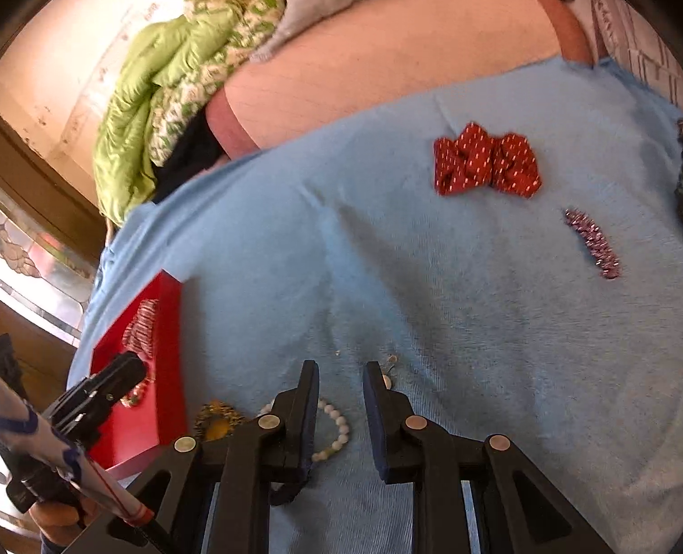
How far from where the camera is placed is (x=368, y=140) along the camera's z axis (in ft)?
1.045

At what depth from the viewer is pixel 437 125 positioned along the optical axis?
0.910 ft

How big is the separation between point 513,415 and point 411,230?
15.0 cm

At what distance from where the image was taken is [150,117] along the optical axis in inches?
19.16

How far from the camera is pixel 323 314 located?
0.204 metres

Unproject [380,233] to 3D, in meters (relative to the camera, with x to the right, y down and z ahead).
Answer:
(0.031, -0.036, 0.221)

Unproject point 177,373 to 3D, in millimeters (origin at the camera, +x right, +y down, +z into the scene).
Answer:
(-171, 97, 237)

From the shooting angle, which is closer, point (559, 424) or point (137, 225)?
point (559, 424)

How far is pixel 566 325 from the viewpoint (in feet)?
0.391

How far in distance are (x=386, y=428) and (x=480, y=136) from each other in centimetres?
22.2

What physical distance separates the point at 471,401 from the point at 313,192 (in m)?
0.260

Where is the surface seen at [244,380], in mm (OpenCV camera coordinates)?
(-79, 83, 203)

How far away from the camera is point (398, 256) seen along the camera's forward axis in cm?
20.1

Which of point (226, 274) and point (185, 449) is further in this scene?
point (226, 274)

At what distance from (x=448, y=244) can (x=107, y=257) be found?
87.4 centimetres

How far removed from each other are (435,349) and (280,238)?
19.4 centimetres

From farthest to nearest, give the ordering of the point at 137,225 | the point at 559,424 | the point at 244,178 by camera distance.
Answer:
1. the point at 137,225
2. the point at 244,178
3. the point at 559,424

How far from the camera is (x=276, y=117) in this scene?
1.469 ft

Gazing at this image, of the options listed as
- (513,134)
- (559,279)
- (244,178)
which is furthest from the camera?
(244,178)

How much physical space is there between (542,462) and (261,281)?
10.35 inches

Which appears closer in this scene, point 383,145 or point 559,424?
point 559,424

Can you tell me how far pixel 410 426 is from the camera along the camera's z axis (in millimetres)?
74

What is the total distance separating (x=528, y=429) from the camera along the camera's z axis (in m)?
0.102
